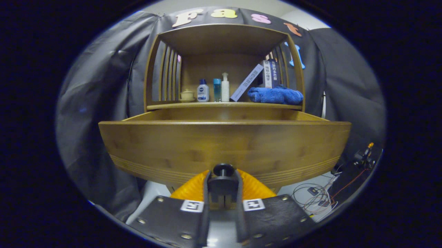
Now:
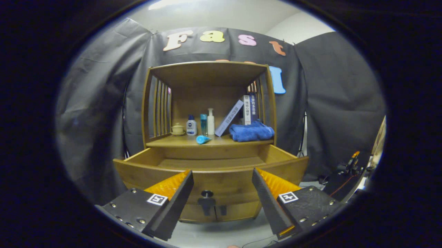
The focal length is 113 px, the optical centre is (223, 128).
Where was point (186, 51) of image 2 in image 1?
[198, 24]
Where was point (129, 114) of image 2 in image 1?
[135, 85]
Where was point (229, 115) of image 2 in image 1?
[247, 79]
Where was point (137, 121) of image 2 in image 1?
[143, 92]
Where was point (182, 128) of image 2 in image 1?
[192, 93]
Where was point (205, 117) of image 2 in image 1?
[219, 81]
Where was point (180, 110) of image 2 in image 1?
[190, 77]
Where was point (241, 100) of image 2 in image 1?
[261, 64]
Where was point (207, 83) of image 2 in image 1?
[222, 49]
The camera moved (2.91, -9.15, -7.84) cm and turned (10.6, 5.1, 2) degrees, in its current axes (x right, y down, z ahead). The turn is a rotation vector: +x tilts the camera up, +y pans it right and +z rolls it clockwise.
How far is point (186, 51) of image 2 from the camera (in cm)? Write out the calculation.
Match in image 1: (198, 24)
Lens distortion: too large to triangulate
Depth by eye ≈ 66.1 cm
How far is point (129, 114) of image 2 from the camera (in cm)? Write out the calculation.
Match in image 1: (135, 85)
Lens distortion: too large to triangulate
Depth by eye ≈ 61.0 cm
